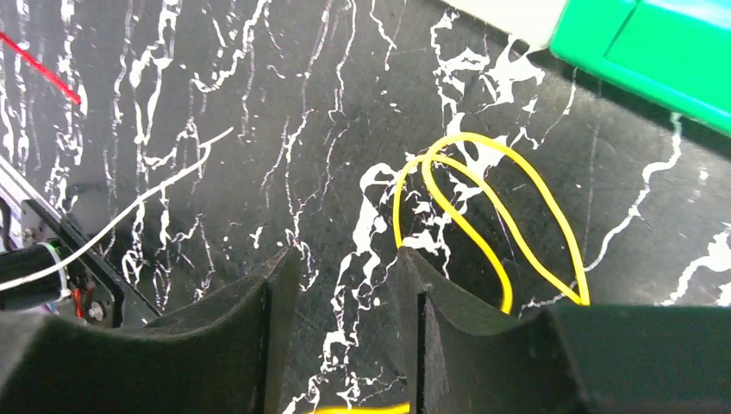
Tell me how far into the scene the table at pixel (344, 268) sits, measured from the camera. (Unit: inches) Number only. 8.3
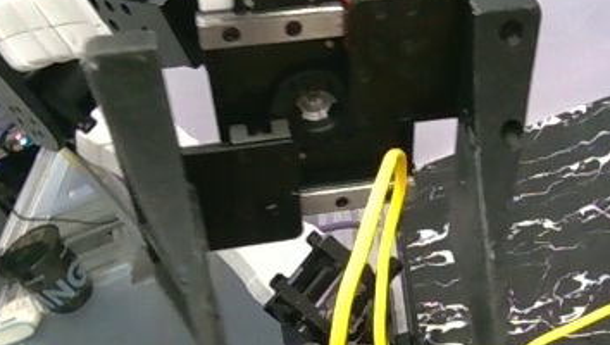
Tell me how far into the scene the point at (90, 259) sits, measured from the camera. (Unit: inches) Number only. 41.1
